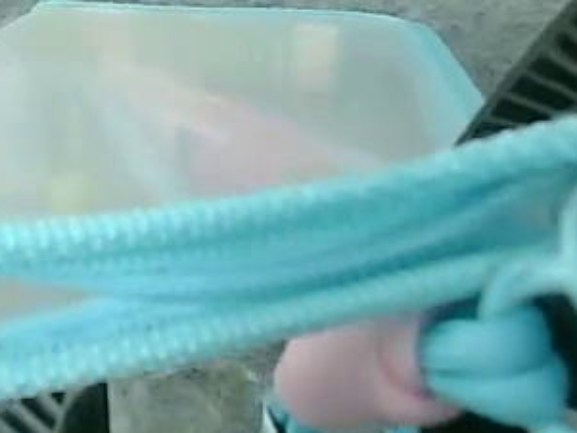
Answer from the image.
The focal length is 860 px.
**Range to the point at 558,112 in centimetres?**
11.5 centimetres.

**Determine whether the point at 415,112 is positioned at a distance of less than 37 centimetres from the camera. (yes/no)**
Yes.

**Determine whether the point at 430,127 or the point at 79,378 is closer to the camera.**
The point at 79,378.

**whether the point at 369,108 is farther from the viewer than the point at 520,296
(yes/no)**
Yes.

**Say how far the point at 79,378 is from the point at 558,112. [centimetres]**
7.0 centimetres.

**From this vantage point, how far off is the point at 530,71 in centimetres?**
11.6 centimetres.

